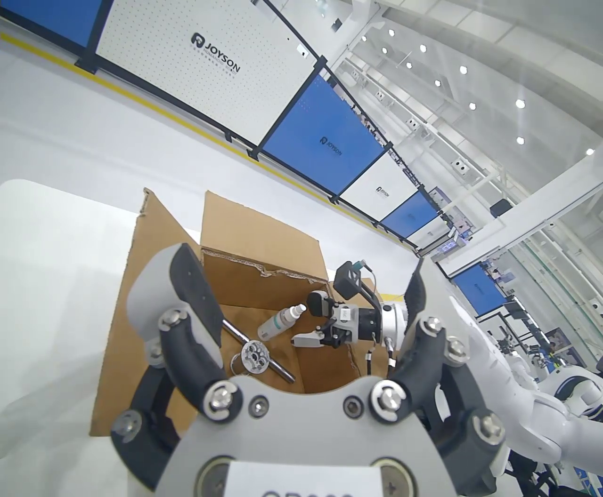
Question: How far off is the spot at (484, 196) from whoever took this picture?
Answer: The spot at (484, 196) appears at a camera distance of 17.3 feet.

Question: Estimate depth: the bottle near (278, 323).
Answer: In camera coordinates, the bottle near (278, 323) has a depth of 1.5 feet.

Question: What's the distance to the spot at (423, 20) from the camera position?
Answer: Relative to the camera, the spot at (423, 20) sits at a depth of 15.4 feet.

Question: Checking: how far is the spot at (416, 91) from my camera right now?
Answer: Seen from the camera, the spot at (416, 91) lies at a depth of 18.5 feet.

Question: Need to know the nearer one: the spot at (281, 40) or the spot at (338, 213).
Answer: From the camera's viewpoint, the closer of the spot at (281, 40) and the spot at (338, 213) is the spot at (281, 40).

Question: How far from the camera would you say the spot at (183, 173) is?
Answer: The distance from the camera to the spot at (183, 173) is 5.2 feet.

